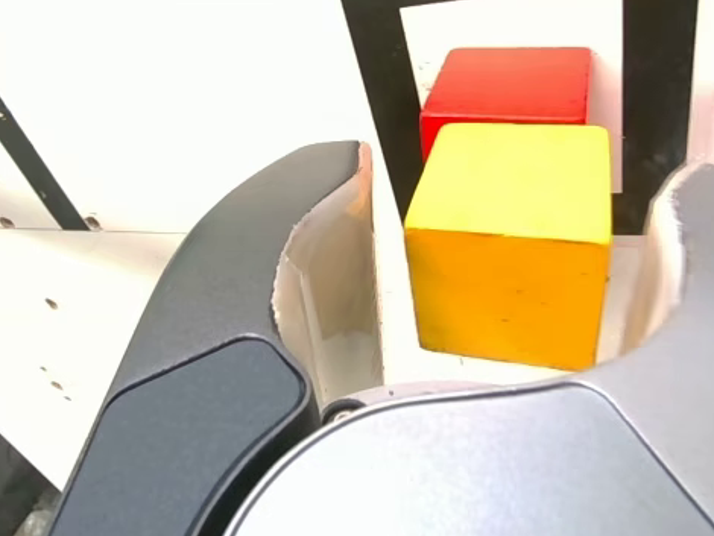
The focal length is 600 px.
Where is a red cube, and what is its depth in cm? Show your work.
Location: (509, 84)
Edges: (421, 109), (592, 69)
Size in pixels = √((592 − 421)² + (109 − 69)²) = 176 px
Real size ≈ 4.7 cm
Distance = focal length × real size / size in pixels = 600 × 4.7 / 176 = 16.0 cm
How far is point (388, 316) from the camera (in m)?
0.270
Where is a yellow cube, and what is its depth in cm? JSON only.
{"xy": [509, 239], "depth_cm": 10.6}
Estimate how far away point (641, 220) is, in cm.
19.8
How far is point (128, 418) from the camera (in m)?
0.067
